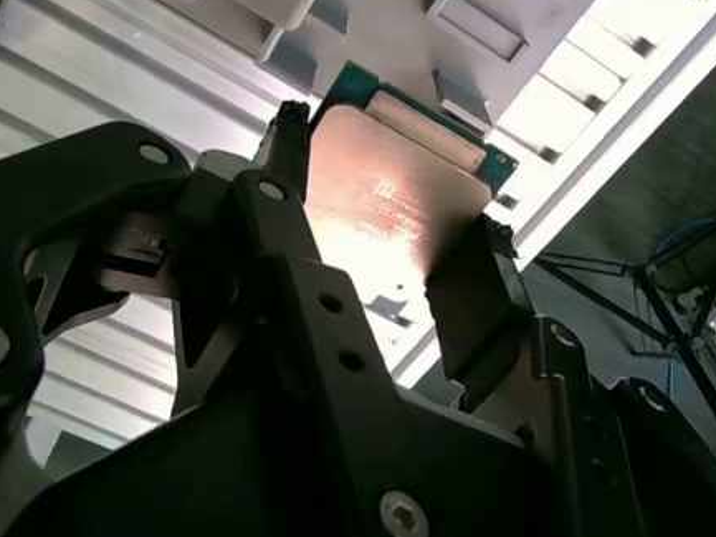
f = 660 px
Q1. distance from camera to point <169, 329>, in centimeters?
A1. Approx. 49.2 cm.

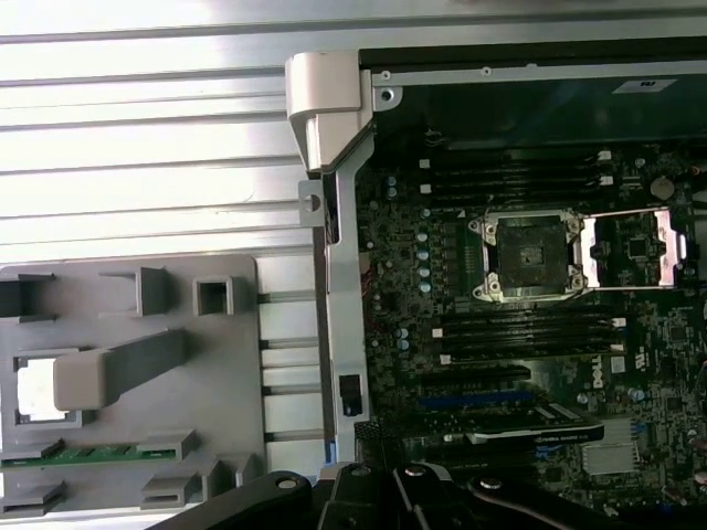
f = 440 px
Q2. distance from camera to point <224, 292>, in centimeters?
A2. Approx. 36.6 cm.

